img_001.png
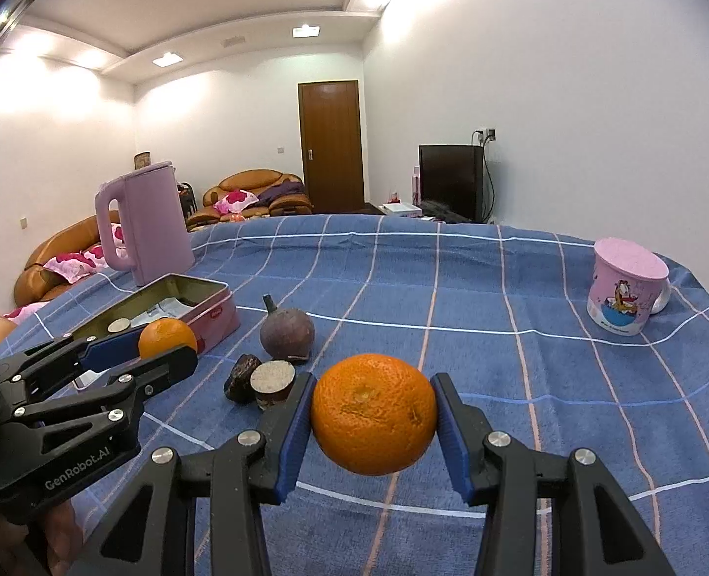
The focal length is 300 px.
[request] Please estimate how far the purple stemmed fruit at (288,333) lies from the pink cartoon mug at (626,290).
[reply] 33.6 cm
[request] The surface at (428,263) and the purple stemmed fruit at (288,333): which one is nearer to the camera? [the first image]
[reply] the purple stemmed fruit at (288,333)
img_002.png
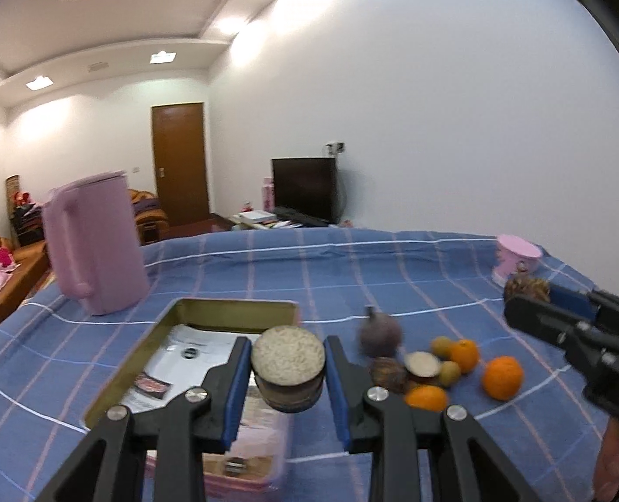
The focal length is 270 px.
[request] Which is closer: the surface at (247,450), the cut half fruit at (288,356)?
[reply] the cut half fruit at (288,356)
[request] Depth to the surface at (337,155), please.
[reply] 177.7 cm
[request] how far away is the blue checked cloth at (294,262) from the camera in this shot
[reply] 45.3 cm
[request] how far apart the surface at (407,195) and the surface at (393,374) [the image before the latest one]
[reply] 303.8 cm
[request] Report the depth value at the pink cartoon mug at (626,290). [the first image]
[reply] 21.6 cm
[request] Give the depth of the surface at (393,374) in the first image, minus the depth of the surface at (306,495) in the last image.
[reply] -2.3 cm
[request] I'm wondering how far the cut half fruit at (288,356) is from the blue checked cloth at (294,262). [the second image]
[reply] 35.1 cm
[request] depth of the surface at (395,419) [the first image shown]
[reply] 8.7 cm
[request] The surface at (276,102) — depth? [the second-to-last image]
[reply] 363.5 cm
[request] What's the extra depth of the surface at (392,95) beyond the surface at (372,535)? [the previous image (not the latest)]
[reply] 265.0 cm
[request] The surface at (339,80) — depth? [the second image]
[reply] 156.3 cm
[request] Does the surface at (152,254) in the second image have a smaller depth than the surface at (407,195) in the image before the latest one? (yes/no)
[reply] yes
